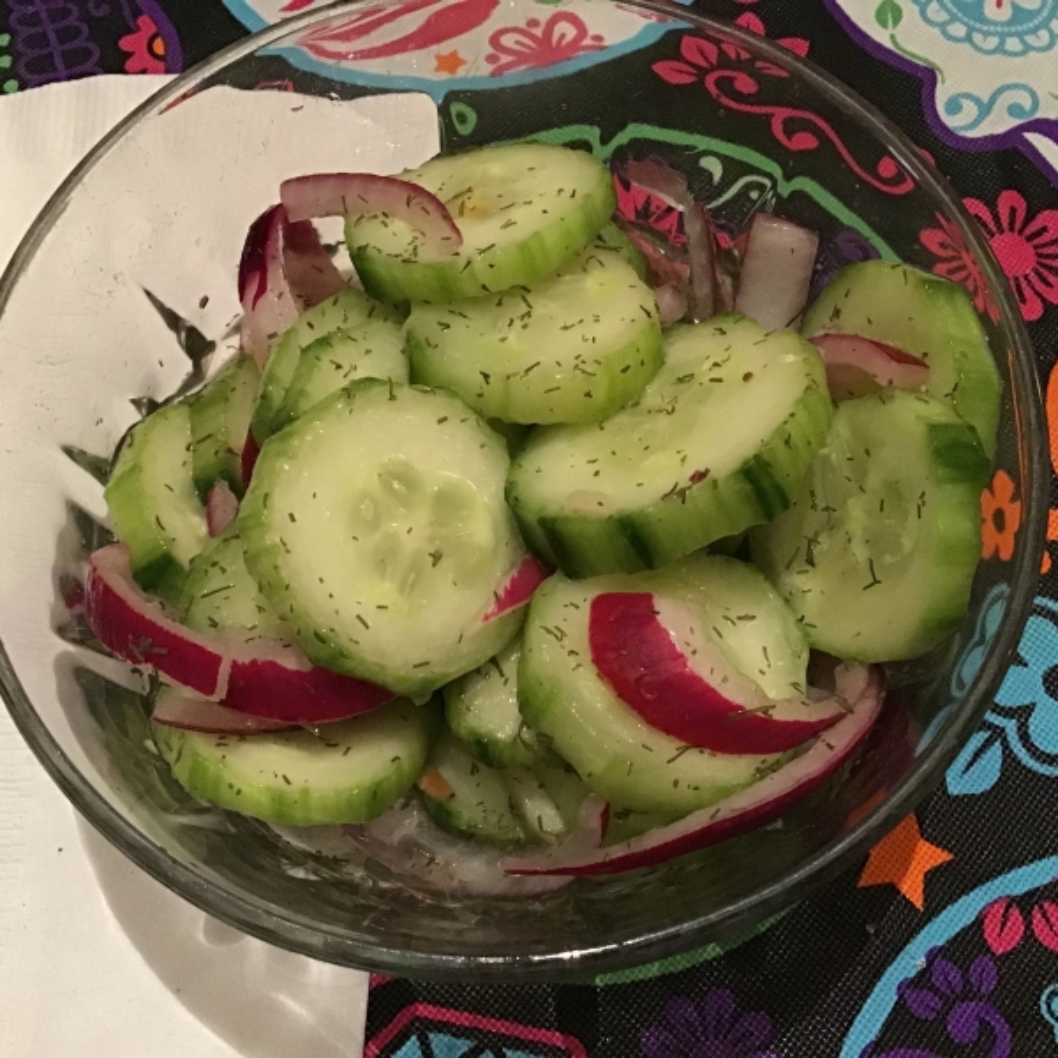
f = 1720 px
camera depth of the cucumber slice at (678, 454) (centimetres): 25
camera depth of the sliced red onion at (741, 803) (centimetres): 25
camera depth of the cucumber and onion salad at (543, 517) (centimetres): 25
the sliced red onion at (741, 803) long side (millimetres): 60
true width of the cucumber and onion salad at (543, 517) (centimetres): 14
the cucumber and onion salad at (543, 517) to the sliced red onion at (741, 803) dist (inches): 2
